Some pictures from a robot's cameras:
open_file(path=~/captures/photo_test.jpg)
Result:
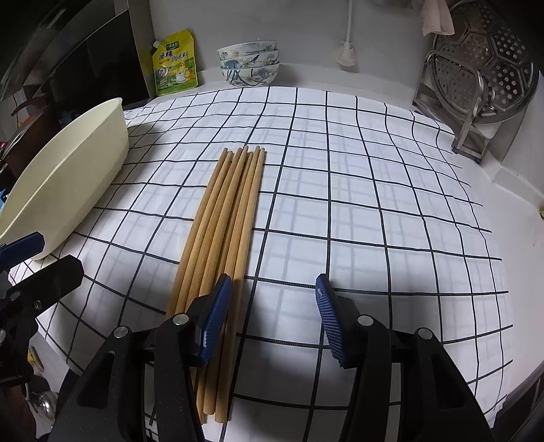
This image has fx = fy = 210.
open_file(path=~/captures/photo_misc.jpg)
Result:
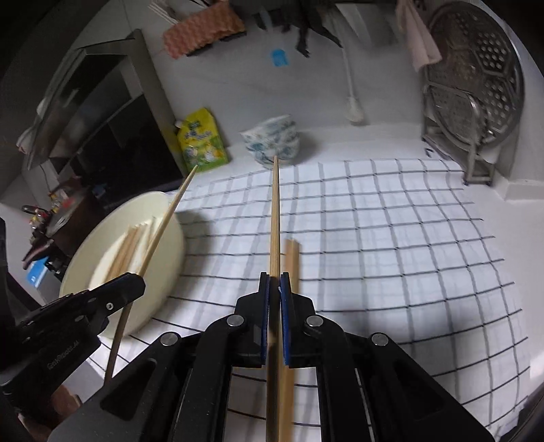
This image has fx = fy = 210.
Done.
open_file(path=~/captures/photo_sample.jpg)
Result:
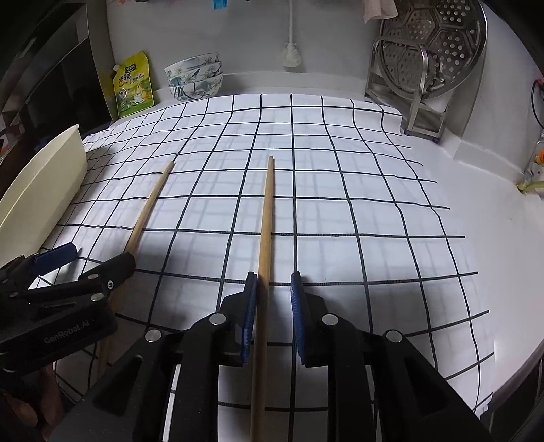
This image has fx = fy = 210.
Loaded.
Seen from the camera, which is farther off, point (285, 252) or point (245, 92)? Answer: point (245, 92)
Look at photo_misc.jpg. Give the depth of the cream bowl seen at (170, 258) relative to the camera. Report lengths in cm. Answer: ~25.9 centimetres
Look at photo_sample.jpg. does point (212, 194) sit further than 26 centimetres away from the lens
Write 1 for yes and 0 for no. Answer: 0
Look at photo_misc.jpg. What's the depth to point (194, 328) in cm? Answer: ~21.6 centimetres
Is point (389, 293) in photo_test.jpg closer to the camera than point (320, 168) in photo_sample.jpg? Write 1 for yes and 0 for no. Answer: 1
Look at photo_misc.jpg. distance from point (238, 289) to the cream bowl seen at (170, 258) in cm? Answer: ~10.5 centimetres
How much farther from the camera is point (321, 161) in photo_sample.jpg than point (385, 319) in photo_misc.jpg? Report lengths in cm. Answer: 3.5 centimetres
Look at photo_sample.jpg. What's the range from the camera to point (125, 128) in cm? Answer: ~30.7 centimetres
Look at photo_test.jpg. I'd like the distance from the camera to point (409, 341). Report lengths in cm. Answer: ~6.4 centimetres
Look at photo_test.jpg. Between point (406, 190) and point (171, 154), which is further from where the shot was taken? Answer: point (171, 154)
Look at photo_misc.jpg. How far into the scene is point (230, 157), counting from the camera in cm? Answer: ~55.7 centimetres
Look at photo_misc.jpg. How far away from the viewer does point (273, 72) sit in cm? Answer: ~38.7 centimetres
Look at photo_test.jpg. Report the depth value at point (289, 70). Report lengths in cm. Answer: ~37.4 centimetres
